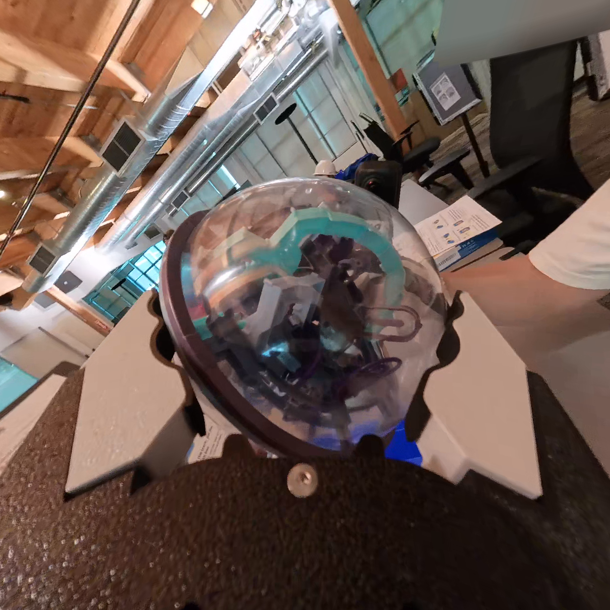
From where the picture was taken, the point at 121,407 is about 6.8 centimetres away.
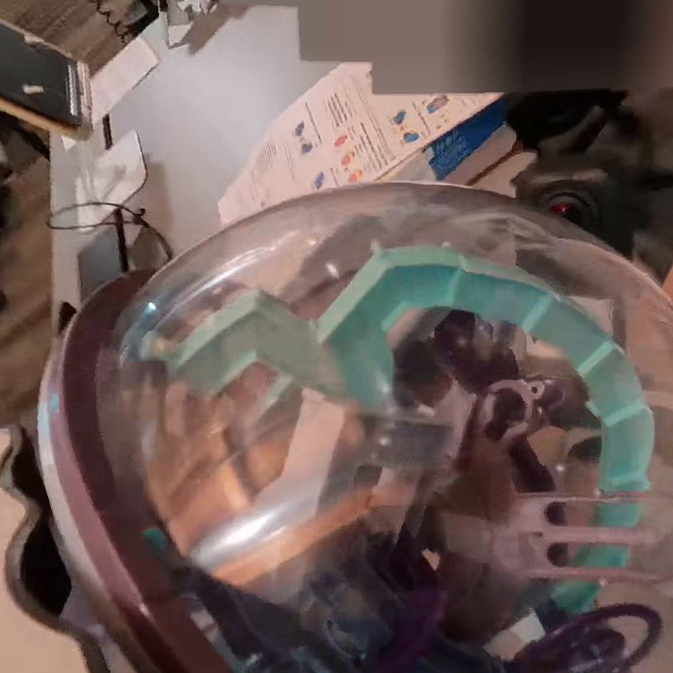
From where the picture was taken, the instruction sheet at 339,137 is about 93.7 centimetres away.
